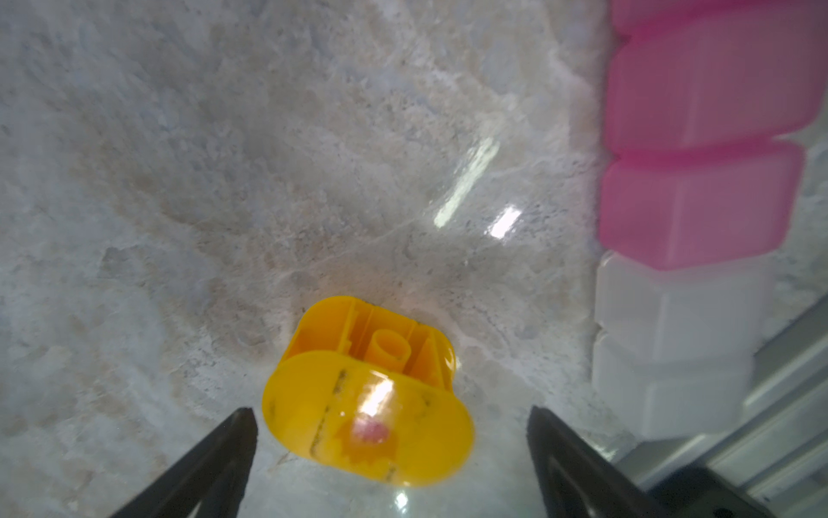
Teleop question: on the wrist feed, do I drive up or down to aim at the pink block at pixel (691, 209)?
Up.
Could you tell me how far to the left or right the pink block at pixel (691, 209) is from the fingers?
Right by 75 mm.
